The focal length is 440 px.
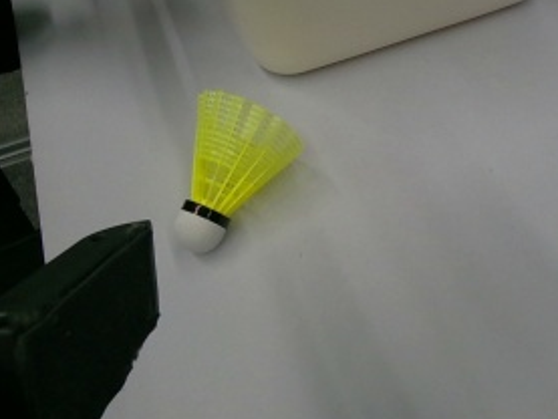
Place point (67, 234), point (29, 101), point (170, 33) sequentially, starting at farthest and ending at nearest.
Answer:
point (170, 33) → point (29, 101) → point (67, 234)

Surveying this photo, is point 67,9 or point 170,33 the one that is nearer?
point 170,33

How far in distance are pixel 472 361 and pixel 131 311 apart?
0.18 metres

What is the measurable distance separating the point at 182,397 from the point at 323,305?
79 mm

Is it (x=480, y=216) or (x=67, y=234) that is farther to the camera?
(x=67, y=234)

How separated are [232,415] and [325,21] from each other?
0.759 feet

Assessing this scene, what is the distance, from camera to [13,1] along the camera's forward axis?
1.324 feet

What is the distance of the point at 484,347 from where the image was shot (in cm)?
20.0

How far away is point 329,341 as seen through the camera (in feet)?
0.70

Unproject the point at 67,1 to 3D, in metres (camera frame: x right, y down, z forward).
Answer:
(-0.182, -0.181, 0.396)

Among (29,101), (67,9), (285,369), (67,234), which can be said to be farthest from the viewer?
(67,9)

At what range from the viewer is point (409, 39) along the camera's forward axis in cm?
32.2

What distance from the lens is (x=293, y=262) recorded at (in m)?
0.24

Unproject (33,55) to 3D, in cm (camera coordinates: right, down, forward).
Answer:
(-19.1, -12.1, 36.1)

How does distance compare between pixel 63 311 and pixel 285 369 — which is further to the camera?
pixel 285 369

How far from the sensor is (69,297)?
59mm

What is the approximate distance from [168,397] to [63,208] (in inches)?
5.35

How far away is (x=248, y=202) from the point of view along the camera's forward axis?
264 millimetres

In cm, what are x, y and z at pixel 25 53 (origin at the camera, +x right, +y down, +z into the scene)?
(-19.8, -12.3, 36.4)

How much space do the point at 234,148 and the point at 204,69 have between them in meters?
0.13

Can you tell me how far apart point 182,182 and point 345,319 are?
0.432 feet

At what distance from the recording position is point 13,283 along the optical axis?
0.46 metres

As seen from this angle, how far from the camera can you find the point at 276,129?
0.23m
